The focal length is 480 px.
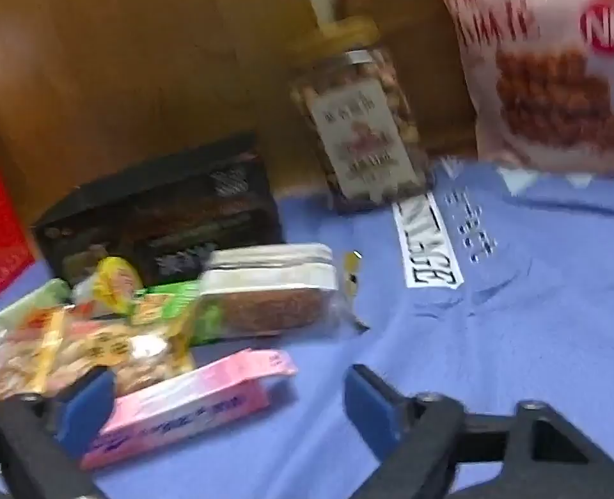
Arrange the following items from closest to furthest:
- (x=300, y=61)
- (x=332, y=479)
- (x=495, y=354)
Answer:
1. (x=332, y=479)
2. (x=495, y=354)
3. (x=300, y=61)

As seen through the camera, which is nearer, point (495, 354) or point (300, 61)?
point (495, 354)

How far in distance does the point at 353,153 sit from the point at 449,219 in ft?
0.300

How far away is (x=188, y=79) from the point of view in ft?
1.397

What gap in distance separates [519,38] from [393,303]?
0.244 m

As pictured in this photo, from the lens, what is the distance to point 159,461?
0.580 ft

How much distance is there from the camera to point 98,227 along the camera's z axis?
0.954 feet

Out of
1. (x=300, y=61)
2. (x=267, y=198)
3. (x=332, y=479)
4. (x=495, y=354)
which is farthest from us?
(x=300, y=61)

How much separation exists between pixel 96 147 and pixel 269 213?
0.886 ft

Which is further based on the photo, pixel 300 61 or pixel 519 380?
pixel 300 61

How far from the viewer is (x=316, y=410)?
0.602 feet

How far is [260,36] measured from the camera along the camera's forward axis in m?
0.407

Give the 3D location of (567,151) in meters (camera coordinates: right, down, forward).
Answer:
(0.208, -0.076, 0.329)

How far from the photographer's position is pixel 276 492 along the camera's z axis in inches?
5.84

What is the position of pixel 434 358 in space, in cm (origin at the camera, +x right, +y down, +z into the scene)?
(5.3, 4.4, 18.8)

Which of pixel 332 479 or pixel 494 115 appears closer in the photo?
pixel 332 479

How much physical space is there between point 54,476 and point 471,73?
42.2 centimetres

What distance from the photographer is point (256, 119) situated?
0.442m

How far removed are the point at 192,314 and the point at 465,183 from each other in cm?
24.2

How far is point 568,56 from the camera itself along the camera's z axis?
29.2cm

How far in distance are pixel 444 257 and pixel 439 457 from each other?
0.209 metres

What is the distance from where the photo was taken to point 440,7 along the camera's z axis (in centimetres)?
38.5

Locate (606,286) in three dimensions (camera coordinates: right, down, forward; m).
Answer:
(0.144, 0.016, 0.193)
